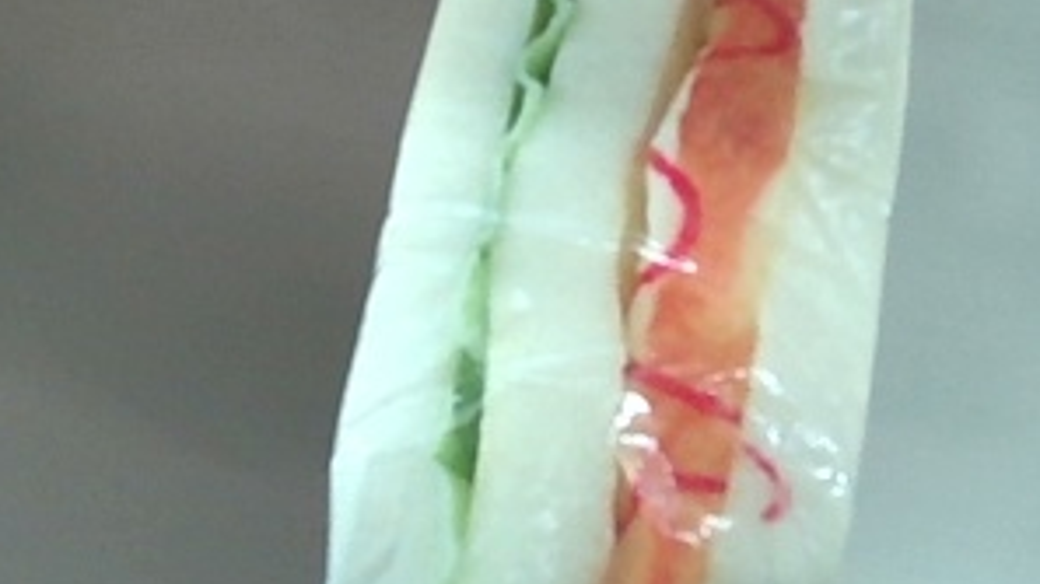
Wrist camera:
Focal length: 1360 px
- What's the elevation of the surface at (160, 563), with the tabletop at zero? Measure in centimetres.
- ~0.0 cm
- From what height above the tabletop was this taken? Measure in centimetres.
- ~24.6 cm
